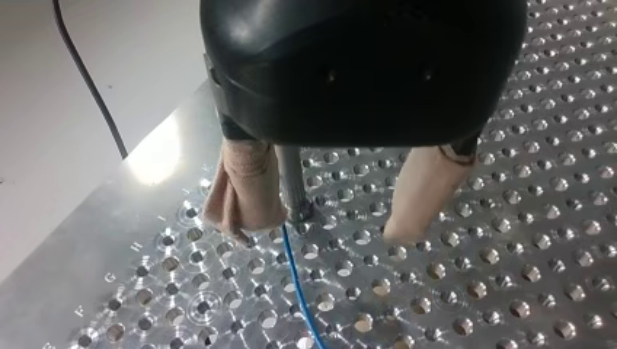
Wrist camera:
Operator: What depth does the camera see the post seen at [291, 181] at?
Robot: 0.217 m.
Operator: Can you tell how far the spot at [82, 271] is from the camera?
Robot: 0.230 m.
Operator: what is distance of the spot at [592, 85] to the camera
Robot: 0.285 m.
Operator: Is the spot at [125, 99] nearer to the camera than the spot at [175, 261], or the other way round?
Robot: The spot at [175, 261].
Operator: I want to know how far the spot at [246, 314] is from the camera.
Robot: 0.211 m.
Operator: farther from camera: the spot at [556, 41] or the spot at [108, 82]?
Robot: The spot at [108, 82].
